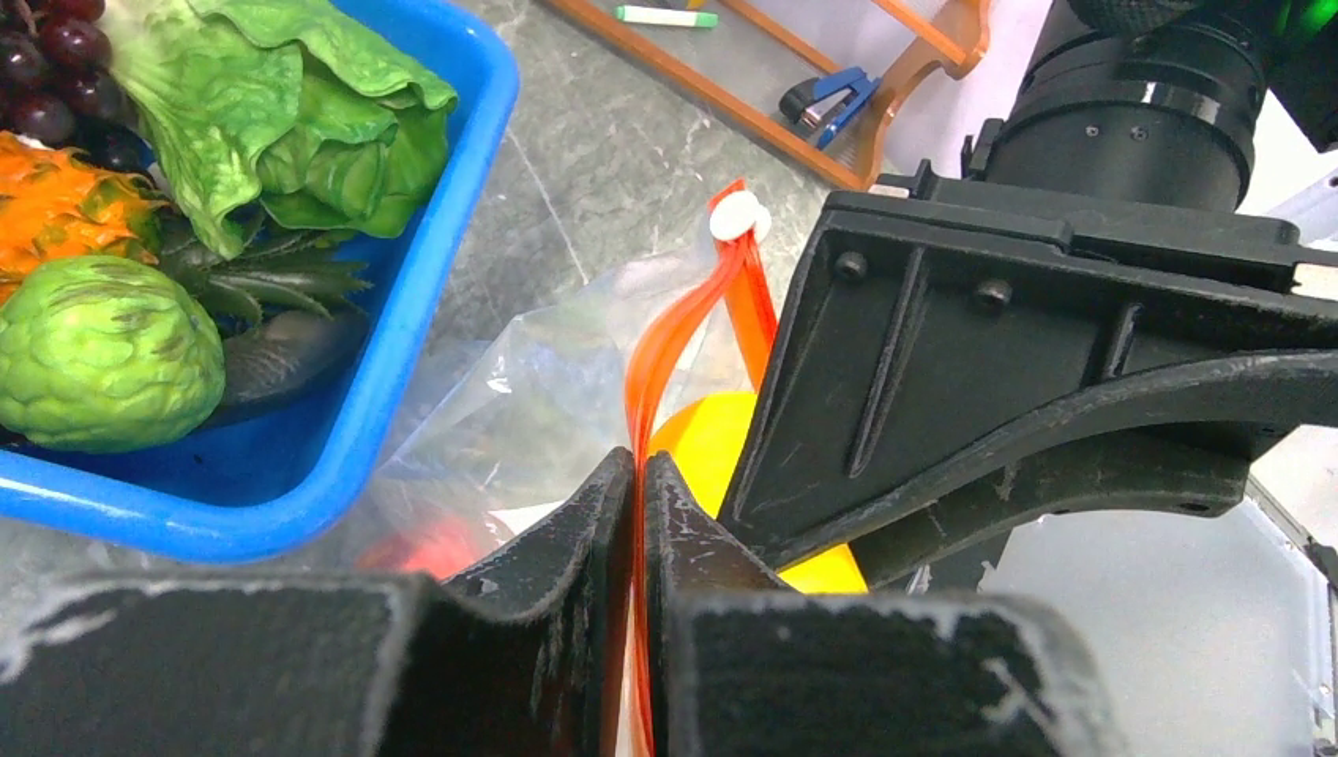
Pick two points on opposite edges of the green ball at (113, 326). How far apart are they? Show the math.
Physical size ≈ 7.0 cm
Endpoints: (113, 256), (113, 453)
Size in the image = 453 − 256 = 197 px
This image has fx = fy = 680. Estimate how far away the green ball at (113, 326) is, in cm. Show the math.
Distance from the camera = focal length × physical size ÷ size in the image = 680 × 7.0 ÷ 197 = 24.2 cm
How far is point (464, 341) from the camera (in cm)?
42.6
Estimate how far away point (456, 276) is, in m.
0.443
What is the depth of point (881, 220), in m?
0.139
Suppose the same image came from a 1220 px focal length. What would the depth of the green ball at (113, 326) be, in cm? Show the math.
Distance from the camera = focal length × physical size ÷ size in the image = 1220 × 7.0 ÷ 197 = 43.4 cm
